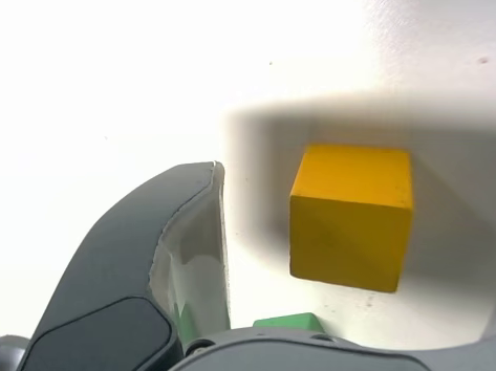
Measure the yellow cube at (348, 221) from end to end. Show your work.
Actual size ≈ 5.5 cm
Edges: (341, 284), (358, 147)
Size in the image = √((358 − 341)² + (284 − 147)²) = 138 px
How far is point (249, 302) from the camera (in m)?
0.244
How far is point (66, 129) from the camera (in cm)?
21.3
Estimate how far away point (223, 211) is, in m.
0.210
